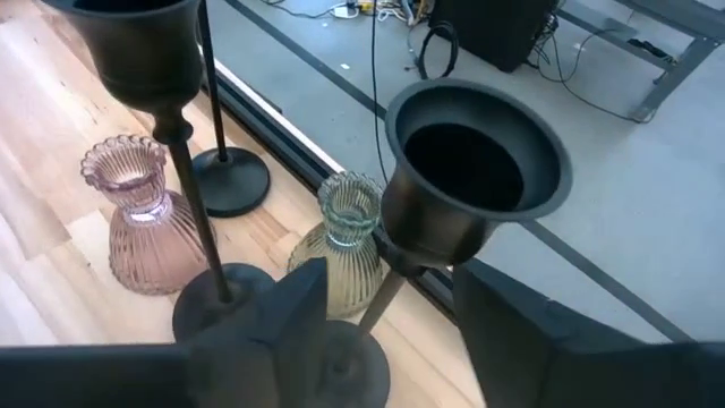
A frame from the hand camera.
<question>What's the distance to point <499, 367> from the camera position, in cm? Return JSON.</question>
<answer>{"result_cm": 7.9}</answer>
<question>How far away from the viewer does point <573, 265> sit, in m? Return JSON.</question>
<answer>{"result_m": 1.362}</answer>
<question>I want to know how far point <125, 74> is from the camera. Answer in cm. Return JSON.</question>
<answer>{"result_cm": 8.2}</answer>
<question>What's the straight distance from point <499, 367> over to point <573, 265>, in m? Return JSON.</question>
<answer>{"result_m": 1.509}</answer>
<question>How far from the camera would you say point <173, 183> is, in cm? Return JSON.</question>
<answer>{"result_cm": 29.2}</answer>
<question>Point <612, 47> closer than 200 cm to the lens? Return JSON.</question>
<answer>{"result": false}</answer>
